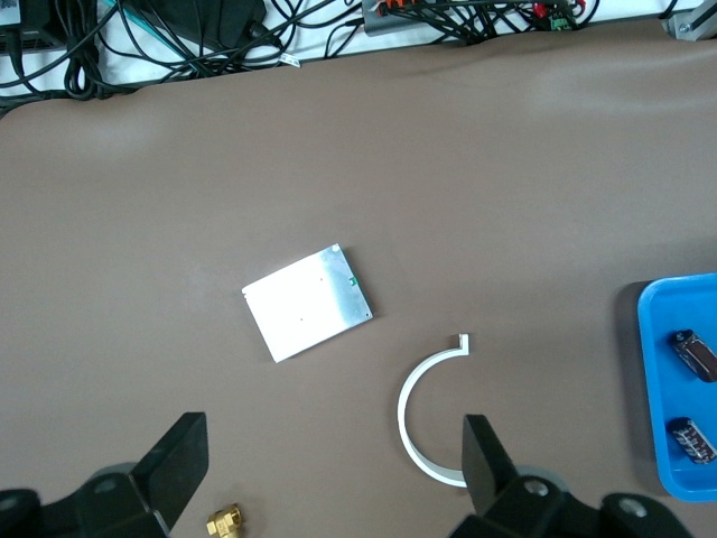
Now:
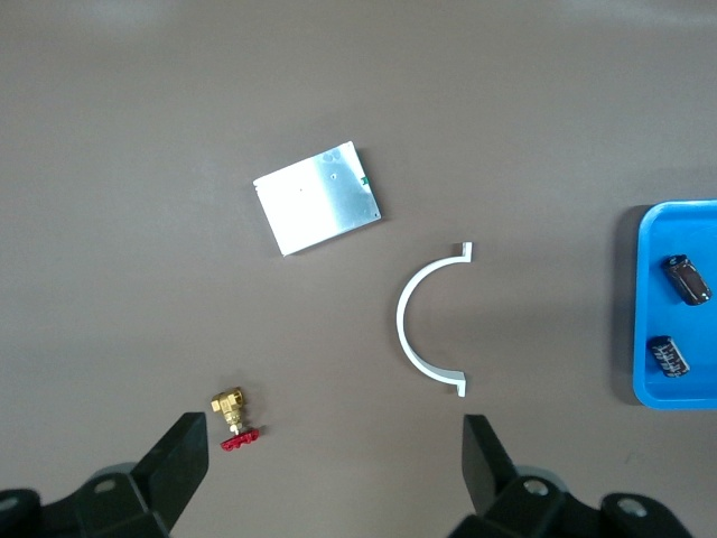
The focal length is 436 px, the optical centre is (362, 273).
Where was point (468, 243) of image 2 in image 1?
[465, 335]
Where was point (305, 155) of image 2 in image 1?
[294, 258]
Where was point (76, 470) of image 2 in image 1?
out of view
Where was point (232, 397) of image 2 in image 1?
[229, 516]
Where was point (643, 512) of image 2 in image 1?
on the gripper
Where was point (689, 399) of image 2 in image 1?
out of view
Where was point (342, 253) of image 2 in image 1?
[336, 354]
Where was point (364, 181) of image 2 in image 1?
[353, 281]
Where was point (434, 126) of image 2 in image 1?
[418, 220]
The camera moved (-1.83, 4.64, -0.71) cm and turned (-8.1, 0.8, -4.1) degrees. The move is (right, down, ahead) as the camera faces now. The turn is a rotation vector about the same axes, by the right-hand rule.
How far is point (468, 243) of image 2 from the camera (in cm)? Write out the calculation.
In image 1: (465, 335)
Lens distortion: small
With the camera's turn undone = (465, 335) rotated by (8.1, -0.8, 4.1) degrees = (455, 280)
Disparity in y = 280 - 243 = 37 px
Pixels from centre = 280 - 273 = 7 px
Depth = (focal length * move down - pixels from centre * move ahead) / disparity = (436 * 4.64 - 7 * (-0.71)) / 37 = (2023.04 - (-4.97)) / 37 = 2028.01 / 37 = 54.8 cm
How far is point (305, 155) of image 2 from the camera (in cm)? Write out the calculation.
In image 1: (294, 258)
Lens distortion: small
With the camera's turn undone = (294, 258) rotated by (8.1, -0.8, 4.1) degrees = (290, 190)
Disparity in y = 190 - 155 = 35 px
Pixels from centre = 190 - 273 = -83 px
Depth = (focal length * move down - pixels from centre * move ahead) / disparity = (436 * 4.64 - (-83) * (-0.71)) / 35 = (2023.04 - 58.93) / 35 = 1964.11 / 35 = 56.1 cm
